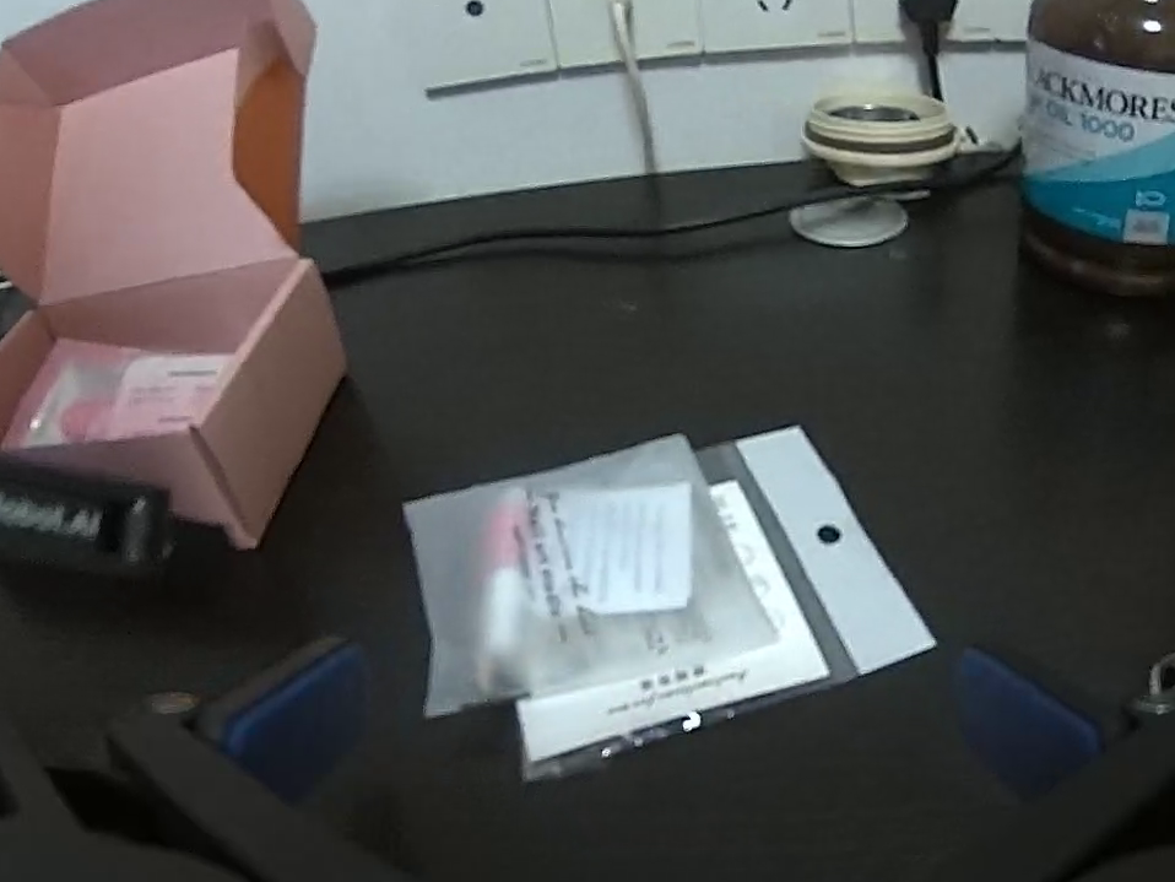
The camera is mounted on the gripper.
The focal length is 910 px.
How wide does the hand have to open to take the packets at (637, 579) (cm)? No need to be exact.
10 cm.
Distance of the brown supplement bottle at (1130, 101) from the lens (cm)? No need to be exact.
30 cm.
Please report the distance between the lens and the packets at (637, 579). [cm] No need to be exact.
27 cm.
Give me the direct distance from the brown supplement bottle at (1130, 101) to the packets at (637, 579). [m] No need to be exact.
0.26 m.
